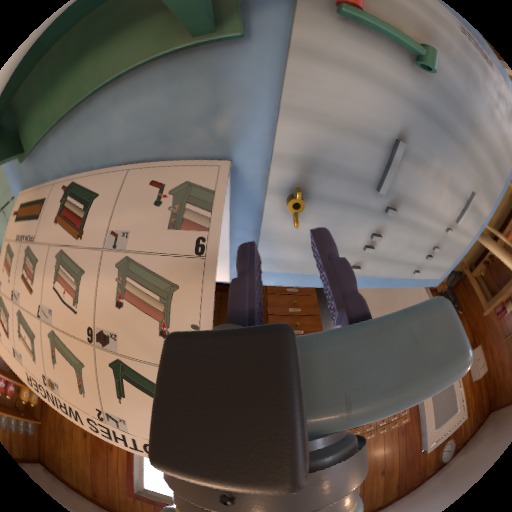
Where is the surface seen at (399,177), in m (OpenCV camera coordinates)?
(0.160, -0.088, 0.158)

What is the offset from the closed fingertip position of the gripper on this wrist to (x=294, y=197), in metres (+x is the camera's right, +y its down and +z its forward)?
(0.036, -0.053, 0.060)

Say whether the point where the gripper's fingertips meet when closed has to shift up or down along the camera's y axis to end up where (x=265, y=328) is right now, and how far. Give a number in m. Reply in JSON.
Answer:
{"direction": "down", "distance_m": 0.018}

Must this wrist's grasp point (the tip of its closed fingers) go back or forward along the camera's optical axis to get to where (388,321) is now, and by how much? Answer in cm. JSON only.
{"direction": "back", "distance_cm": 7.2}

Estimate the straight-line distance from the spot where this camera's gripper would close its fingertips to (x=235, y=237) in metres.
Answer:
0.125

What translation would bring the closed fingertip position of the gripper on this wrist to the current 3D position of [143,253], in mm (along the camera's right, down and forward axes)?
(-93, 2, 17)

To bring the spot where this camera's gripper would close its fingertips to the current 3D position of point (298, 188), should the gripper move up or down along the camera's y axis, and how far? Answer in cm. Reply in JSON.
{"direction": "up", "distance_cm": 5.8}

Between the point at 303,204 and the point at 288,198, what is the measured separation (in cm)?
1.6

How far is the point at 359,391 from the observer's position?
3.6 cm

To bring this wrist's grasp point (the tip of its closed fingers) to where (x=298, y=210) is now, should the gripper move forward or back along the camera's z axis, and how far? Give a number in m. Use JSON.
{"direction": "forward", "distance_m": 0.068}

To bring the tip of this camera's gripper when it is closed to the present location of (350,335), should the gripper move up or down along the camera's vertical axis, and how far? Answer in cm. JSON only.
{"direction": "down", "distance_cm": 2.7}

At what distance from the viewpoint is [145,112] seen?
0.403 ft

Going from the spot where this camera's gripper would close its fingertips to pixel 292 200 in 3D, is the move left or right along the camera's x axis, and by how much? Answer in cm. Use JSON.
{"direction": "right", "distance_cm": 3.4}

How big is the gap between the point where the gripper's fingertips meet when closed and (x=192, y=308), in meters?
0.065

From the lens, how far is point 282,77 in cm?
10.8

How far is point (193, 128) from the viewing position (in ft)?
0.465

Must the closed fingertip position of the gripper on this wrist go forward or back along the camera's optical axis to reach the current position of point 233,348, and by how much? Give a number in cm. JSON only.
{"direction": "back", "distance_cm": 8.5}

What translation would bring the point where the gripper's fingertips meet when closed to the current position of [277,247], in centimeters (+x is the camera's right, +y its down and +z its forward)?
(2.5, -0.7, 12.0)

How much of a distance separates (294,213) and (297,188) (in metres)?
0.030
